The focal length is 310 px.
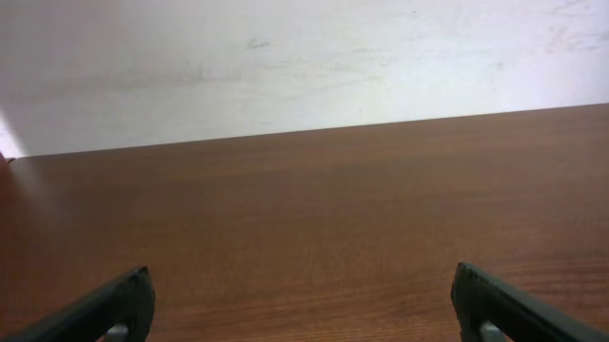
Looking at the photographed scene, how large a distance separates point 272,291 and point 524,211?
311mm

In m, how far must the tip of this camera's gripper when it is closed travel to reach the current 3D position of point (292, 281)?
0.222

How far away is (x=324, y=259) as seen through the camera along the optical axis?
32.6 cm

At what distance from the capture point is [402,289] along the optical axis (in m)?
0.287

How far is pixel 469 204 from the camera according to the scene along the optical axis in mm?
387

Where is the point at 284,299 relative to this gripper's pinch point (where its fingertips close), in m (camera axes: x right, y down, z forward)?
(-0.018, 0.085, 0.191)

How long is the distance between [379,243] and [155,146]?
478 millimetres

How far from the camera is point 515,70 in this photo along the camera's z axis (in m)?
0.594

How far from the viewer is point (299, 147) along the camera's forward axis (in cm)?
55.6

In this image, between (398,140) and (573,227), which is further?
(398,140)

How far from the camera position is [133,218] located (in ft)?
1.349

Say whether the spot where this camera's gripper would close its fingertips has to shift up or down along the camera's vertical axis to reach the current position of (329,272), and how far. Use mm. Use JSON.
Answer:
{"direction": "down", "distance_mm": 67}

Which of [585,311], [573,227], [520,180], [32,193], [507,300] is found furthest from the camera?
[32,193]

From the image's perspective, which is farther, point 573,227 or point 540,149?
point 540,149

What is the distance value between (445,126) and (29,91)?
0.779 m

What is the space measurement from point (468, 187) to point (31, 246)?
0.565m

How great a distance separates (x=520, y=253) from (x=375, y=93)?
0.379m

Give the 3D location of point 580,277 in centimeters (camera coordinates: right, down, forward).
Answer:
(25.5, 9.8, 28.4)

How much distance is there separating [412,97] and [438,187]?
0.828 ft

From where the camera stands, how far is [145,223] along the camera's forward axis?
399mm

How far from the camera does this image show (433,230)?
1.153ft

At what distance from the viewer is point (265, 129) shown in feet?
2.032

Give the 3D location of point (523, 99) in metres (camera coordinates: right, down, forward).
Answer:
(0.444, -0.148, 0.623)

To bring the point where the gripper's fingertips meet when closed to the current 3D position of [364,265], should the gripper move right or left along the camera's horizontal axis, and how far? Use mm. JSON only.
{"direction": "right", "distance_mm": 61}

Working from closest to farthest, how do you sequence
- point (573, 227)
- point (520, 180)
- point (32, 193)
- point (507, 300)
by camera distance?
point (507, 300) < point (573, 227) < point (520, 180) < point (32, 193)

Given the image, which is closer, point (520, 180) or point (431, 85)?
point (520, 180)

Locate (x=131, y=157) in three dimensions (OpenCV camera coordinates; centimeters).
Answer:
(-32.6, -2.8, 57.5)
